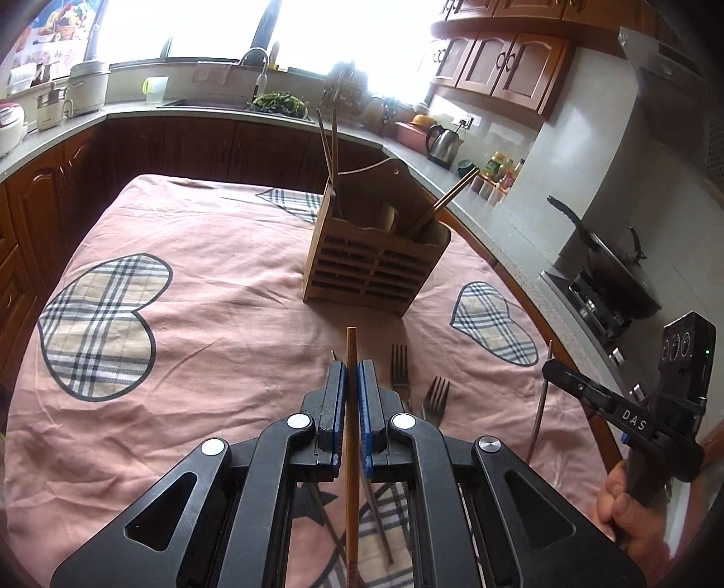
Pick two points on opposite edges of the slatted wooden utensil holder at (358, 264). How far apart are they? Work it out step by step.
Actual span ≈ 18.9 cm
Opposite edges: (364, 306), (400, 160)
Span in the image = sqrt((400 - 364)^2 + (306 - 160)^2) = 150 px
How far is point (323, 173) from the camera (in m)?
1.305
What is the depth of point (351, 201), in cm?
32.0
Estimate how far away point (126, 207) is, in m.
0.353
